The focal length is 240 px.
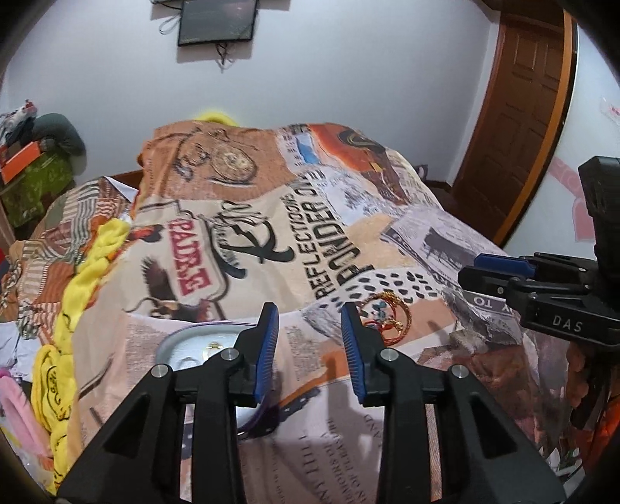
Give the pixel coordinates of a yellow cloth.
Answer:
(89, 271)

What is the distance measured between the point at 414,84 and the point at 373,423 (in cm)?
188.7

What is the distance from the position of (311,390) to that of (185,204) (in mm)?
432

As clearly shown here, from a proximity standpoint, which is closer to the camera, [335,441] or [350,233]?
[335,441]

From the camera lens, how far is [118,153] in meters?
1.026

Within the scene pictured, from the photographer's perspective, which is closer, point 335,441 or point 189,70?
point 335,441

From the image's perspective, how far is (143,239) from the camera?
257 millimetres

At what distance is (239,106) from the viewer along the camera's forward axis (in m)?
1.152

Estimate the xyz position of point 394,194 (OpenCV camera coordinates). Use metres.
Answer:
(0.211, -0.141, 0.565)

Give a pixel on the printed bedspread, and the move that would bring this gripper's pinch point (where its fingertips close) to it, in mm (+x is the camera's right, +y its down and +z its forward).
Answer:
(294,232), offset (-22, -59, 193)

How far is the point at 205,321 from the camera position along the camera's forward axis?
224 mm

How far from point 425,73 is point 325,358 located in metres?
1.916

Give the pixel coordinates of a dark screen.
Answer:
(217, 21)

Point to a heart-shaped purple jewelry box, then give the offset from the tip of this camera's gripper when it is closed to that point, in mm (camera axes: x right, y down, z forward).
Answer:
(202, 351), offset (-93, 52, 45)

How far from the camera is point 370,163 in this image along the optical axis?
26.37 inches

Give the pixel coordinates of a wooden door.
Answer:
[522, 116]

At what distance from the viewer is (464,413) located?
4.5 centimetres

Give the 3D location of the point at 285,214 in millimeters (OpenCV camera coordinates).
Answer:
(-38, -51, 343)

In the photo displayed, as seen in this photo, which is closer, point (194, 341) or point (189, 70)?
point (194, 341)

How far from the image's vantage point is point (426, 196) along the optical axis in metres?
0.587

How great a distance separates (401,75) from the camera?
1225mm

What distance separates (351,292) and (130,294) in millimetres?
236
